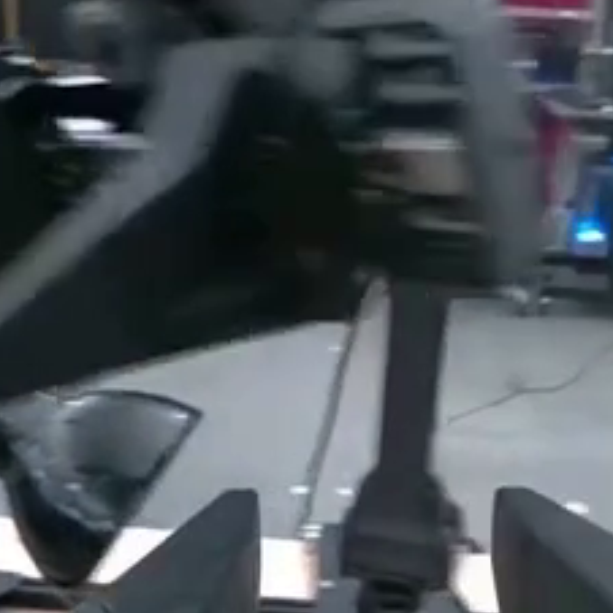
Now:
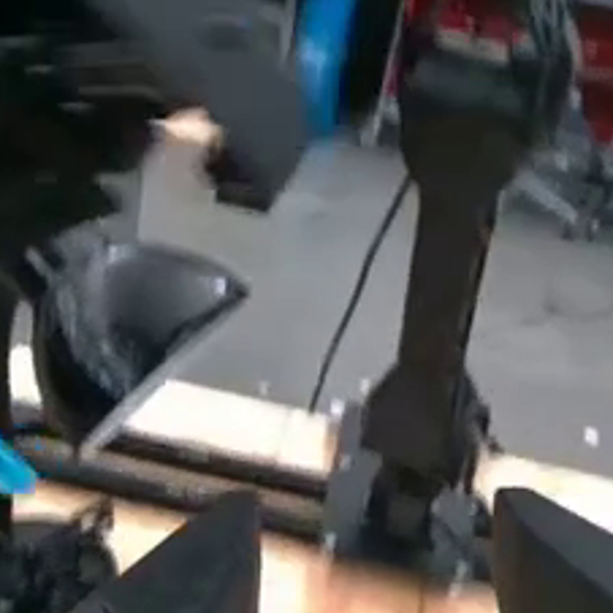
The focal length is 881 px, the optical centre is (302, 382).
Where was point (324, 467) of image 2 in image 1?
[307, 596]
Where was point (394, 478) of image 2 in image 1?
[377, 596]
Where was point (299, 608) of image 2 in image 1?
out of view
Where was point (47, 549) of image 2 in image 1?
out of view
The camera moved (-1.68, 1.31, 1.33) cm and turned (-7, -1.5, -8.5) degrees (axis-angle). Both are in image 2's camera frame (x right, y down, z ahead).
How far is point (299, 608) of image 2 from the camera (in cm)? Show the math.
Same point in image 1: out of view, so can't triangulate
Depth by eye ≈ 66.2 cm
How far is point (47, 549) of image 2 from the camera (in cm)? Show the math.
Same point in image 1: out of view, so can't triangulate
Depth by eye ≈ 59.7 cm
